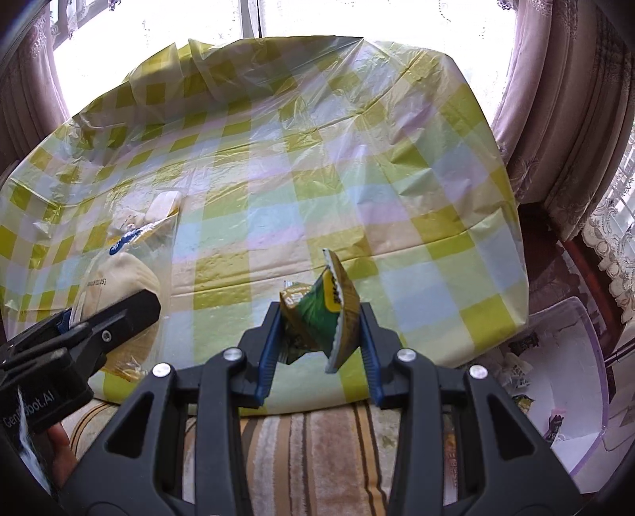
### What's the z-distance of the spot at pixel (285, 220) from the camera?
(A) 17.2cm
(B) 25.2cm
B

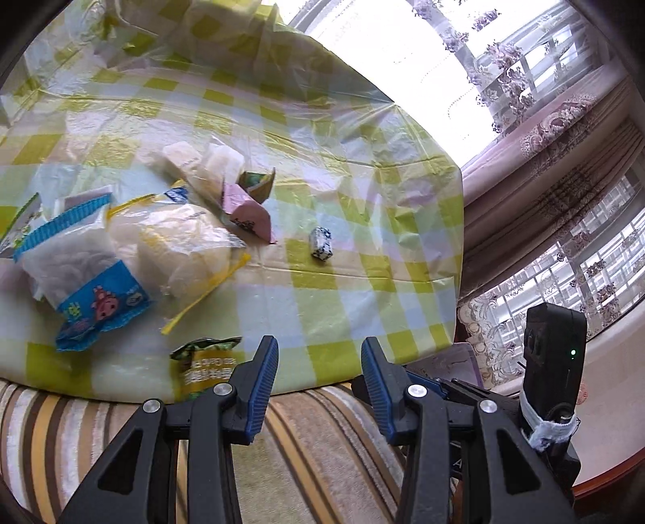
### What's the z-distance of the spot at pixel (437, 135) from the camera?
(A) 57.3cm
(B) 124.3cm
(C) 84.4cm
C

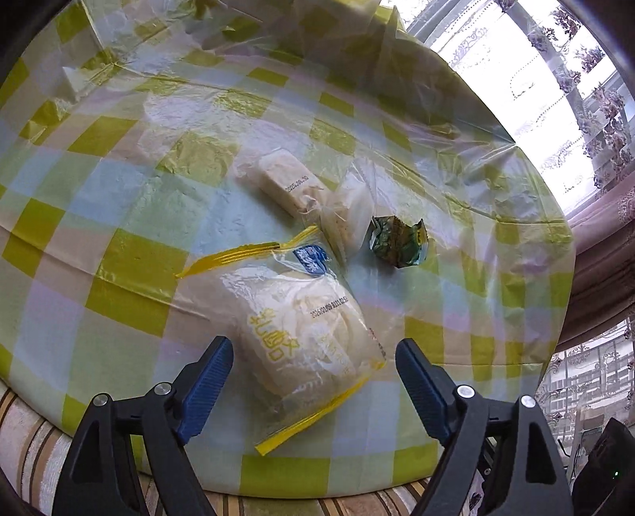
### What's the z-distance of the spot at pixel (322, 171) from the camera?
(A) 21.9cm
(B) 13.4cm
A

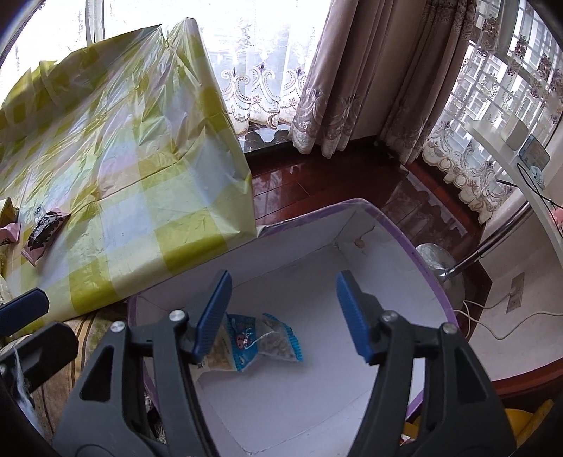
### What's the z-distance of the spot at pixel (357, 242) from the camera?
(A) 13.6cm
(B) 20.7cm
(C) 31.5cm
C

